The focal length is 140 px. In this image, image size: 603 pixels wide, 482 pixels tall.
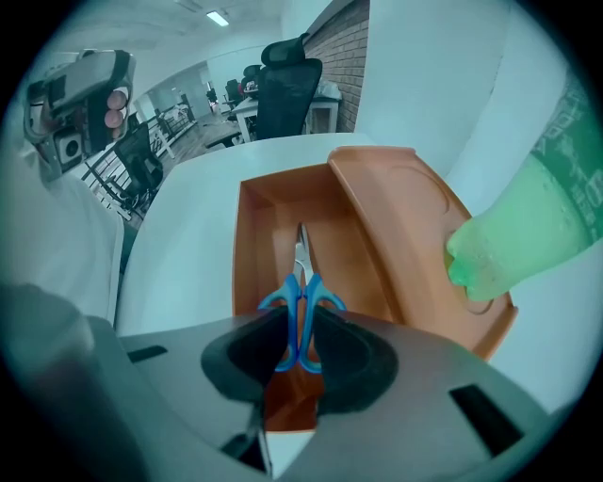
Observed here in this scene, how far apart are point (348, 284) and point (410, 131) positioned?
1.083 feet

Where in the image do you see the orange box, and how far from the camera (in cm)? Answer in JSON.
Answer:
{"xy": [252, 254], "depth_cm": 15.4}

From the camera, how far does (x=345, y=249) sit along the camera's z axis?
6.45 inches

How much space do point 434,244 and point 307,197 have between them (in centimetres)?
15.6

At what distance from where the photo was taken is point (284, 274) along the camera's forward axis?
0.155m

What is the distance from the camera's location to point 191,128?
3.040m

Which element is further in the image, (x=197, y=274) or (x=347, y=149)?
(x=197, y=274)

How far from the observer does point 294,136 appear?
336 millimetres

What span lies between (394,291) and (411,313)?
0.019 meters

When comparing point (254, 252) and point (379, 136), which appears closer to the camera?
point (254, 252)

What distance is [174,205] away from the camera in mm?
236

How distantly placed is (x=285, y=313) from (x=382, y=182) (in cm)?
15.4

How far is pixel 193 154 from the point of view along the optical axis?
2.089 metres

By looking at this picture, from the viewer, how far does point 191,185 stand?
0.259 m

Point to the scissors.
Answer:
(300, 285)

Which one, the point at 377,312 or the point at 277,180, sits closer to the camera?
the point at 377,312

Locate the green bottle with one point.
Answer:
(528, 226)

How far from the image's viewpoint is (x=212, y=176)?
267 millimetres

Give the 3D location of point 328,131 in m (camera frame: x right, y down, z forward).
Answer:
(0.220, -0.925, 1.034)

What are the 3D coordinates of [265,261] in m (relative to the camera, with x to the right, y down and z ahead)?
(-0.044, 0.026, 0.162)
